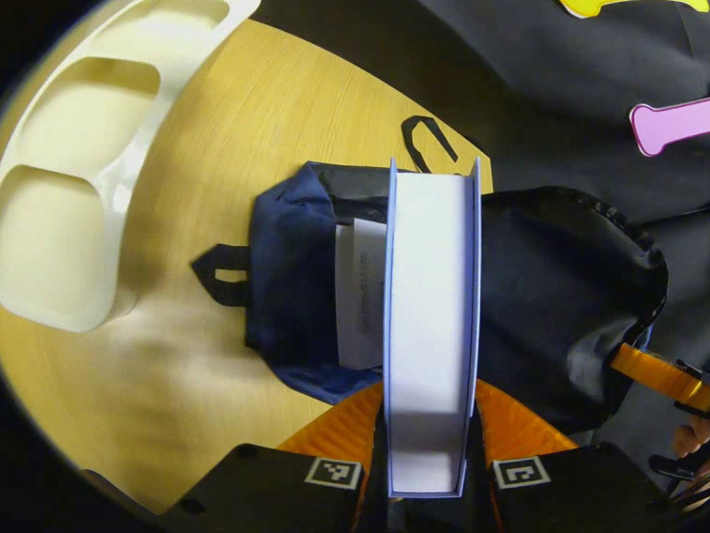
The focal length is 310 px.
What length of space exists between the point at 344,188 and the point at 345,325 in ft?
0.51

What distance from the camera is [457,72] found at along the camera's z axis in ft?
1.16

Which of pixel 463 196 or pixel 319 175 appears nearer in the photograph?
pixel 463 196

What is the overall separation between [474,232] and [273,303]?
21.7cm

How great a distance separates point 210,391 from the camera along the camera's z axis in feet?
0.83

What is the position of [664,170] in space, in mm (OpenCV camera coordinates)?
(660, -250, 351)

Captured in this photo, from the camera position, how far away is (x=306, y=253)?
288mm

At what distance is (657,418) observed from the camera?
0.39m

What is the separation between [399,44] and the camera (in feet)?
1.05

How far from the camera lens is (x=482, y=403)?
0.356 ft

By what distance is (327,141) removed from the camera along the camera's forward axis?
1.148 ft

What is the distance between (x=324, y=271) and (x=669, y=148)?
2.250 feet

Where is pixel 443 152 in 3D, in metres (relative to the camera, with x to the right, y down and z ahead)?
(0.155, -0.243, 0.500)

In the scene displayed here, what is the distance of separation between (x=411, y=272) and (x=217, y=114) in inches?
11.88

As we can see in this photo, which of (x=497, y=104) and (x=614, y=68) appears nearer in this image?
(x=614, y=68)

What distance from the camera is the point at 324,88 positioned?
34.8 cm

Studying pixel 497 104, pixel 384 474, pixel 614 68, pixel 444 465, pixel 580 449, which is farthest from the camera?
pixel 497 104

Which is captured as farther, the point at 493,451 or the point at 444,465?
the point at 444,465

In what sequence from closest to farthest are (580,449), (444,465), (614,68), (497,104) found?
(580,449)
(444,465)
(614,68)
(497,104)

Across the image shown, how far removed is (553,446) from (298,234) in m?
0.27

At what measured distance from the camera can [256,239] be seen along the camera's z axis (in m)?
0.27

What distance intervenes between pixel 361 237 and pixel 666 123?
59.1 centimetres

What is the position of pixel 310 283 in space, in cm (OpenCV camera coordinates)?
(-4.4, 1.9, 29.1)
